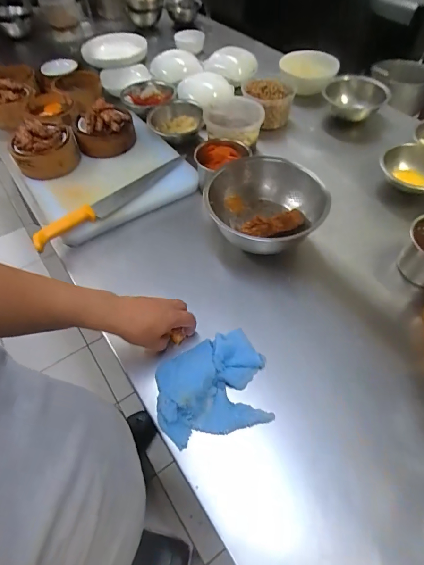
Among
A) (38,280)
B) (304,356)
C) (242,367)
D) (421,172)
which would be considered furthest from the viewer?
(421,172)

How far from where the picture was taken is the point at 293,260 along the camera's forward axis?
71.0cm

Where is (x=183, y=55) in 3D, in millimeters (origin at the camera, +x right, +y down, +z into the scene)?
(-95, -755, 1188)

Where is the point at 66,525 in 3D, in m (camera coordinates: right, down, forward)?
(-0.122, 0.204, 0.300)

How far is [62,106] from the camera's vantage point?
3.682ft

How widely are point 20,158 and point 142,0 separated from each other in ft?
4.54

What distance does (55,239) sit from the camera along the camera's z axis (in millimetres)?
766

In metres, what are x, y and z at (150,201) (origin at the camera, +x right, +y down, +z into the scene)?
(-0.143, -0.190, 0.837)

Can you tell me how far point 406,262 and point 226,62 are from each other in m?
0.93

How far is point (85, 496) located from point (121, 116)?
35.02 inches

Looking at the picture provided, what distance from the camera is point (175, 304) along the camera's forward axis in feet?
1.88

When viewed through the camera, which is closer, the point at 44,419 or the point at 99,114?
the point at 44,419

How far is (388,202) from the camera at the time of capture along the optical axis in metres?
0.82

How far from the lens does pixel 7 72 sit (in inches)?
50.91

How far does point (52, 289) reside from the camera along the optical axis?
0.48m

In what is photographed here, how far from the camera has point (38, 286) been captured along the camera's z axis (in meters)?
0.48

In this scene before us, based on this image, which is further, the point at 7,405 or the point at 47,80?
the point at 47,80

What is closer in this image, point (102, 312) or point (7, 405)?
point (7, 405)

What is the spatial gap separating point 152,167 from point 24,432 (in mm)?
738

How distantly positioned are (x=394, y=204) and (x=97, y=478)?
793 mm

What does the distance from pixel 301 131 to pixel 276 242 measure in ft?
1.90

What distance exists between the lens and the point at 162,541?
1.14 meters

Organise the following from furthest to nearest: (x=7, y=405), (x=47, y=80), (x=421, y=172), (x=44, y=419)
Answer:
(x=47, y=80) > (x=421, y=172) > (x=44, y=419) > (x=7, y=405)
